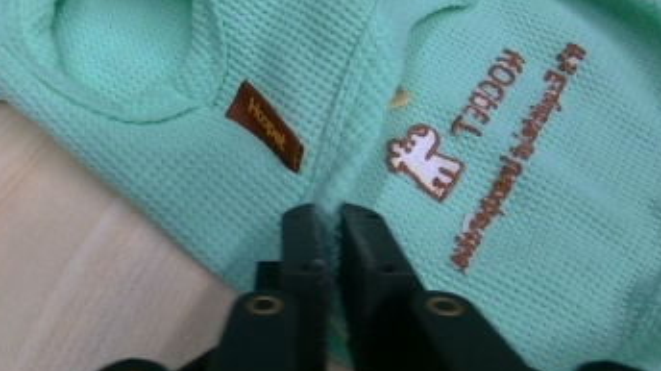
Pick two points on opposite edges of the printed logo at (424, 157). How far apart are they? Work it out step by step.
Actual size ≈ 2.0 cm
Edges: (397, 139), (456, 179)
Size in pixels = √((456 − 397)² + (179 − 139)²) = 71 px
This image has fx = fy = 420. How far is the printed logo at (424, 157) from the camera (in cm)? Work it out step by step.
Distance = focal length × actual size ÷ size in pixels = 420 × 2.0 ÷ 71 = 11.8 cm
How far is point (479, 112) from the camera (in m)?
0.13
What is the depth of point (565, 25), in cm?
14.7
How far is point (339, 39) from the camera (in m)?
0.11
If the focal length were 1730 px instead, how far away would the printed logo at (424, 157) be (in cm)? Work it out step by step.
Distance = focal length × actual size ÷ size in pixels = 1730 × 2.0 ÷ 71 = 48.7 cm
